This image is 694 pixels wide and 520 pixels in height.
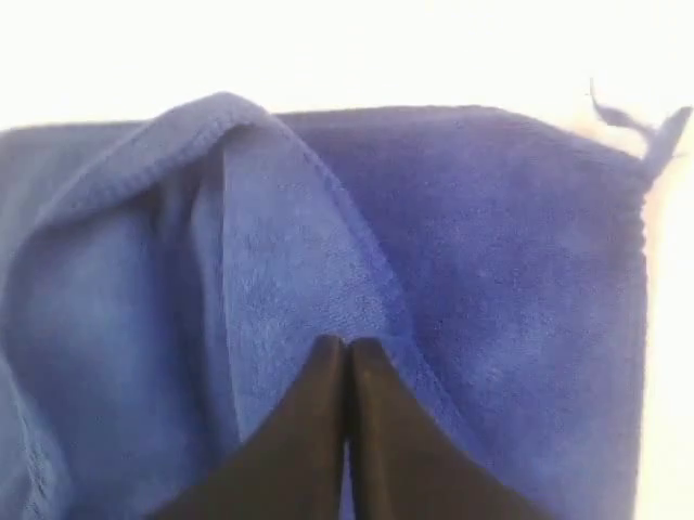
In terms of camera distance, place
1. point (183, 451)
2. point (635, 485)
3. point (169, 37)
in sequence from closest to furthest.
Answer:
point (635, 485)
point (183, 451)
point (169, 37)

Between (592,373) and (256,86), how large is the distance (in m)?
0.147

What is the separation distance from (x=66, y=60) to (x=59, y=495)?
17.7cm

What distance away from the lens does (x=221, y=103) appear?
17.1 centimetres

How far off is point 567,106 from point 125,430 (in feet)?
0.544

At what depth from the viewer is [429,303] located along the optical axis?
0.157 m

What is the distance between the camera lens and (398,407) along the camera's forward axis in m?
0.086

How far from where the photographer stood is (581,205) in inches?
5.85

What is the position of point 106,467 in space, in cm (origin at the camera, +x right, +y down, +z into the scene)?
(-7.3, 7.0, 16.5)

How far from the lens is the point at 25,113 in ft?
0.795

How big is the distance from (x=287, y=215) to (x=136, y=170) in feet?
0.173

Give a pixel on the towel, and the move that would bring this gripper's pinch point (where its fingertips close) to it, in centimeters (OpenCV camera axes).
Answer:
(488,237), offset (4.2, -3.2, 3.5)

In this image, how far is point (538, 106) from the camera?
162 millimetres

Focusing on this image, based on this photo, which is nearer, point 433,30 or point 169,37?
point 433,30

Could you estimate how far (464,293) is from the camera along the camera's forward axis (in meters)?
0.155

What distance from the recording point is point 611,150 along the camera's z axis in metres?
0.148

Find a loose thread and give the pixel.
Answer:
(625, 117)

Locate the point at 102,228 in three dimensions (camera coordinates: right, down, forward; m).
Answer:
(-0.081, -0.003, 0.178)

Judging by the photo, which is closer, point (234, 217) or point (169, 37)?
point (234, 217)
